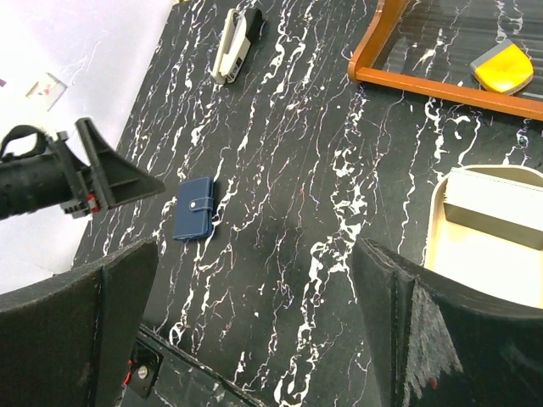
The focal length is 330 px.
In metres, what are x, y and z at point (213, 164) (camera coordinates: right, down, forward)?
(-0.103, -0.075, 0.586)

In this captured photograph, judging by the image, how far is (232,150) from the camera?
57.0cm

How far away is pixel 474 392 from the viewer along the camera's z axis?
0.069 metres

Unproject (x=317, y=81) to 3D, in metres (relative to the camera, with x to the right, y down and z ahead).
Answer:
(0.071, -0.193, 0.516)

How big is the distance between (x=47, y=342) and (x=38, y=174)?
1.084 feet

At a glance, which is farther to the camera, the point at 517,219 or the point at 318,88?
the point at 318,88

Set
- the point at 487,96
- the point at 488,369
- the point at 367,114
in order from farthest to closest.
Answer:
the point at 367,114, the point at 487,96, the point at 488,369

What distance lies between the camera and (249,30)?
0.607 metres

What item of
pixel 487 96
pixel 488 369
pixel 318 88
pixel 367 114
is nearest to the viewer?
pixel 488 369

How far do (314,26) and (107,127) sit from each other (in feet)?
1.708

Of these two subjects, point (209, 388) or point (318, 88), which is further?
point (318, 88)

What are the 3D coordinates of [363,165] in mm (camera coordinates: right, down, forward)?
(119, -53, 435)

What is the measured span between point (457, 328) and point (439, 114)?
0.393 m

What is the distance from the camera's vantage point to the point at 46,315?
0.251 feet

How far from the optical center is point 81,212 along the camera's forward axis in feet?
1.202

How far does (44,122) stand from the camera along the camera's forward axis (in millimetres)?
349

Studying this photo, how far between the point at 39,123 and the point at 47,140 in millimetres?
19

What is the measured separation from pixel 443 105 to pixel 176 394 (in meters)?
0.541

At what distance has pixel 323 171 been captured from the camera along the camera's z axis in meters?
0.464

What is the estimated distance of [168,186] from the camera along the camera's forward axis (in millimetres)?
635

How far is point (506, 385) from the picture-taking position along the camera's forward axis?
60 millimetres

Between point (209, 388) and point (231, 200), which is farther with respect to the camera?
point (231, 200)

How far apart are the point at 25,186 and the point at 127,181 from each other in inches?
3.79
